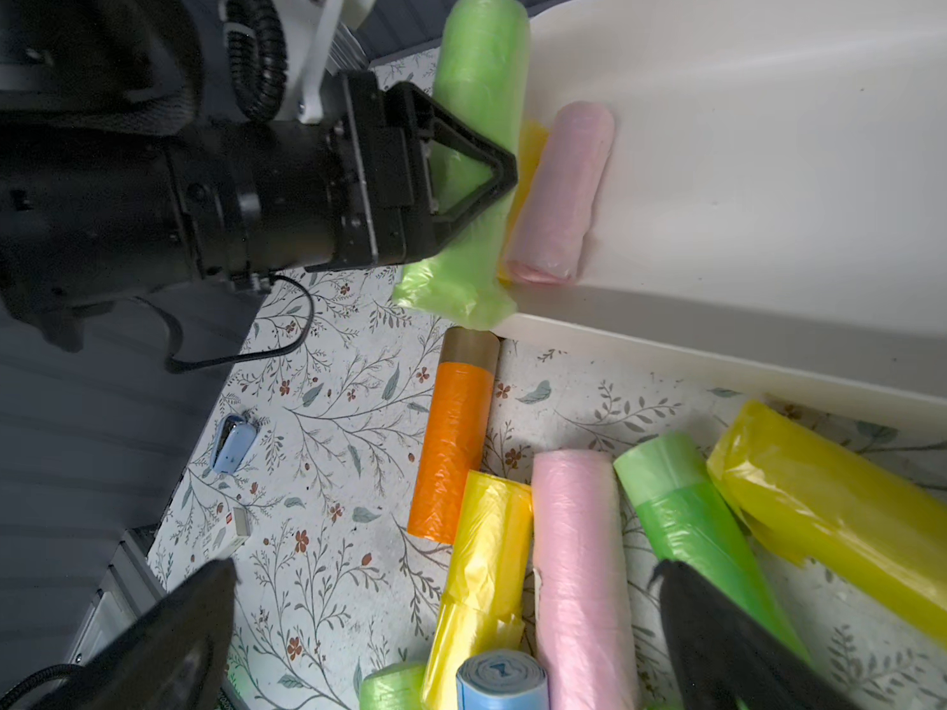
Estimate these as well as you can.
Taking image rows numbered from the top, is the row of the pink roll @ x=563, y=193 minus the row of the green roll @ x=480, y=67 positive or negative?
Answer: positive
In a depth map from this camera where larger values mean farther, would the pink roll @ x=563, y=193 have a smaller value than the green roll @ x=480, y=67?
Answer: no
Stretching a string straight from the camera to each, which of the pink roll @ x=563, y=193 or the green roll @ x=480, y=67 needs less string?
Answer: the green roll
